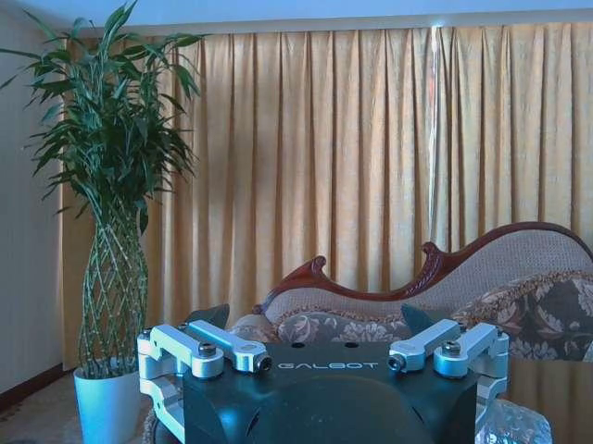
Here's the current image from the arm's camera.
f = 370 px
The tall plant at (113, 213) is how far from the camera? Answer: 178.7 centimeters
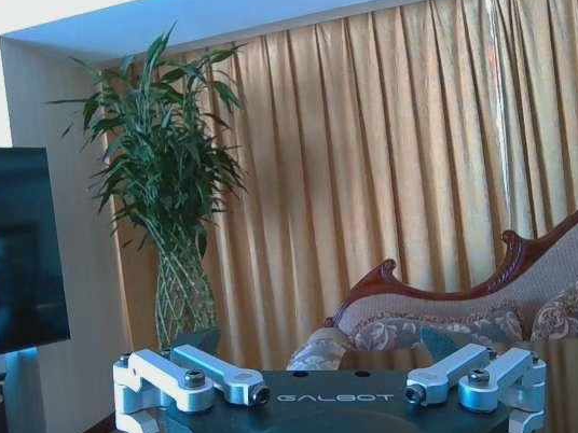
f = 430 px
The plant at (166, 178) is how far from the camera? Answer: 203.1 centimeters
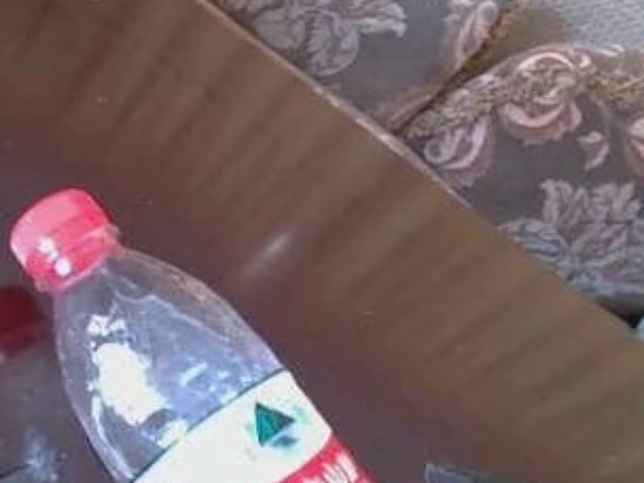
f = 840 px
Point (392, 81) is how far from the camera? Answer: 144.2 centimeters
